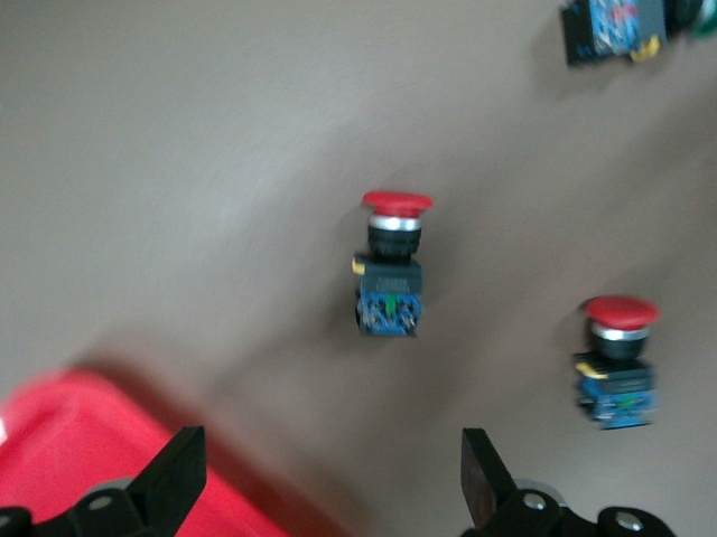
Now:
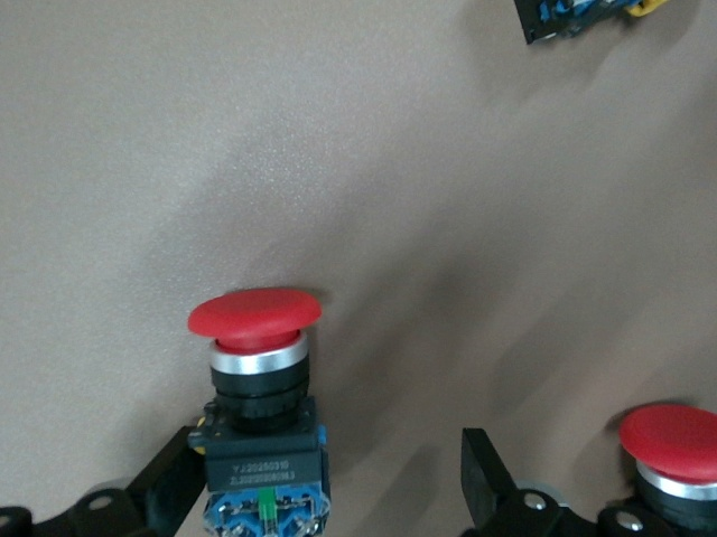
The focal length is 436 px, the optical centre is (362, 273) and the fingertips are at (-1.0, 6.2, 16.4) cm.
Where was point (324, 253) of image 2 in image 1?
[431, 177]
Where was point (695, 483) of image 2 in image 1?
[629, 330]
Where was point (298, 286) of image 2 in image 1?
[412, 193]
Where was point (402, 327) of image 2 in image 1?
[468, 228]
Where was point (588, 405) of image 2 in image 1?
[570, 292]
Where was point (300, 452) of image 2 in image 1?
[413, 276]
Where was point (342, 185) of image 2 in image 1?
[445, 138]
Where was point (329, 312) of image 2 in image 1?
[430, 210]
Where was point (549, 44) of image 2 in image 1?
[580, 67]
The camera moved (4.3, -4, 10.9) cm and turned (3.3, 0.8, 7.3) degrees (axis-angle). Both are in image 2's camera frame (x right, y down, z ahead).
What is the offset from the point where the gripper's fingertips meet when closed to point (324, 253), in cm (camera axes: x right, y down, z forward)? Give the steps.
Match in image 1: (431, 177)
Lens distortion: small
With the camera's turn undone = (431, 177) rotated by (-3.3, -0.8, -7.3) degrees = (413, 196)
Disparity in x = 413 - 324 = 89 px
Pixels from centre = 413 - 362 = 51 px
Depth = (focal length · move right - pixels from centre · move ahead) / disparity = (436 · 4.3 - 51 · 10.9) / 89 = (1874.8 - 555.9) / 89 = 1318.9 / 89 = 14.8 cm
Right of the camera = (x - centre x) · depth / focal length = (324 - 362) · 14.8 / 436 = -1.3 cm
Down from the camera = (y - centre y) · depth / focal length = (253 - 273) · 14.8 / 436 = -0.7 cm
From the fingertips = (right, down, depth) - fingertips = (-1.3, -0.7, 14.8) - (-1.0, 6.2, 16.4) = (-0.3, -6.9, -1.6) cm
Between the fingers? no
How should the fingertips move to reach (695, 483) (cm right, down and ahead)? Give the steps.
Match in image 1: (629, 330)
Lens distortion: small
With the camera's turn undone = (629, 330) rotated by (-3.3, -0.8, -7.3) degrees = (629, 321)
Disparity in y = 321 - 483 = -162 px
Pixels from centre = 321 - 273 = 48 px
Depth = (focal length · move down - pixels from centre · move ahead) / disparity = (436 · (-4) - 48 · 10.9) / (-162) = (-1744 - 523.2) / (-162) = -2267.2 / (-162) = 14.0 cm
Right of the camera = (x - centre x) · depth / focal length = (695 - 362) · 14.0 / 436 = 10.7 cm
Down from the camera = (y - centre y) · depth / focal length = (483 - 273) · 14.0 / 436 = 6.7 cm
From the fingertips = (right, down, depth) - fingertips = (10.7, 6.7, 14.0) - (-1.0, 6.2, 16.4) = (11.7, 0.5, -2.4) cm
Between the fingers? no
